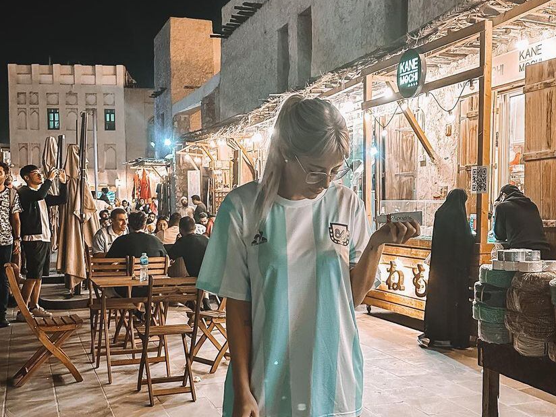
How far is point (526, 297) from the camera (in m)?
3.81
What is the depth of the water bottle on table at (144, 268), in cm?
728.5
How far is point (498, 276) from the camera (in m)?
4.07
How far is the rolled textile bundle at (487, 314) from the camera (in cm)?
419.1
